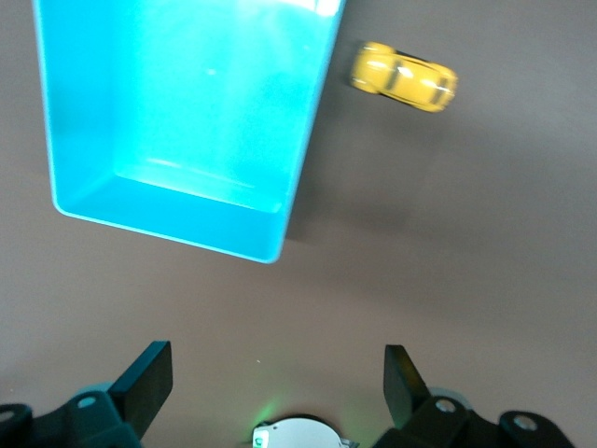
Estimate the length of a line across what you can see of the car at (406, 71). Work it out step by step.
Physical span ~ 4.4 cm
Endpoints: (397, 100), (411, 56)
Span in the image = sqrt((411 - 397)**2 + (100 - 56)**2) = 46 px
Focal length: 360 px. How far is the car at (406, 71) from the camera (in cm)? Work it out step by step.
Distance = focal length * physical span / span in the image = 360 * 4.4 / 46 = 34.4 cm
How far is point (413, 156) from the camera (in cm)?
42.8
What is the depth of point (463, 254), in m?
0.484
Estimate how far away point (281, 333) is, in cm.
56.9
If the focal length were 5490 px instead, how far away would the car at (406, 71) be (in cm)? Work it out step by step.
Distance = focal length * physical span / span in the image = 5490 * 4.4 / 46 = 525.1 cm
